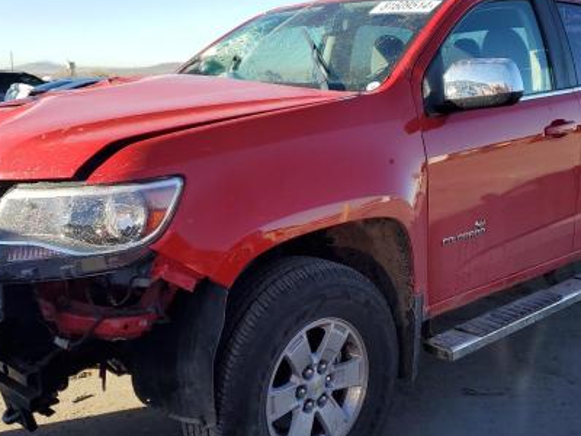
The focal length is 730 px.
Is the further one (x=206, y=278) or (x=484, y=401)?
(x=484, y=401)

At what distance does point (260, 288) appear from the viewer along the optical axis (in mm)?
2549

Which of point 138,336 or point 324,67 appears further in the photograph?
point 324,67

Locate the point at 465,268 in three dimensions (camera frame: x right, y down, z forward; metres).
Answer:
(0.80, 0.23, 3.29)

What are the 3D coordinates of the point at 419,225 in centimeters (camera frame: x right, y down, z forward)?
(53, 3, 299)

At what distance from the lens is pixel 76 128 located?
2.54m

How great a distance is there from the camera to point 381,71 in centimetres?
312

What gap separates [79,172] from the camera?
2.29 metres

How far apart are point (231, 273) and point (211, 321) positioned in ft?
0.55

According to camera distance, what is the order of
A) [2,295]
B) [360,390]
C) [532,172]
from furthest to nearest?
[532,172] → [360,390] → [2,295]

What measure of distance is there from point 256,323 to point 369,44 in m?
1.52

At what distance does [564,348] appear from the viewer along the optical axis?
4324mm

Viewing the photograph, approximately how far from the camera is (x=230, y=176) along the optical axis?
7.88ft

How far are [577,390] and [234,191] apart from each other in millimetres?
2359

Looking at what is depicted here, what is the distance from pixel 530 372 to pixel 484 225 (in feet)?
3.79

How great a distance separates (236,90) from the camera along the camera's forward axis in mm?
3166

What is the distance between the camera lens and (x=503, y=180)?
334 cm

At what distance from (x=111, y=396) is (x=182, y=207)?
1.88 metres

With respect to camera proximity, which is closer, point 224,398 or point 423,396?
point 224,398

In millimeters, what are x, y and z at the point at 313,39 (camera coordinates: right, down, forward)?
(113, -886, 3629)

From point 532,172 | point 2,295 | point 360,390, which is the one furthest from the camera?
point 532,172

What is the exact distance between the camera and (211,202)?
2349mm

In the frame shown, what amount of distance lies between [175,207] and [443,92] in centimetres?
137
